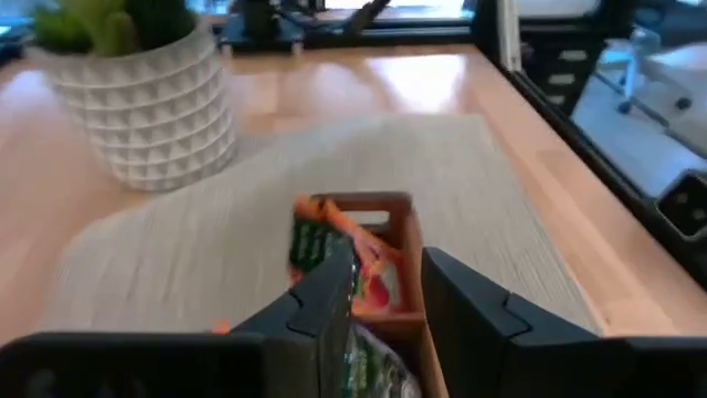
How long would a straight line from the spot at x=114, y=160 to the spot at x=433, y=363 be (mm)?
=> about 303 mm
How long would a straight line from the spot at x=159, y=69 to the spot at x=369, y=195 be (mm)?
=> about 183 mm
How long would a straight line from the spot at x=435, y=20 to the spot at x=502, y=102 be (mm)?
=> about 253 mm
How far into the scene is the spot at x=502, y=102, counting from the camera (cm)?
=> about 47.7 cm
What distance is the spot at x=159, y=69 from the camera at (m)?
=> about 0.265 m
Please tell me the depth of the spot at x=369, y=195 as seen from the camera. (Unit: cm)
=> about 24.5 cm
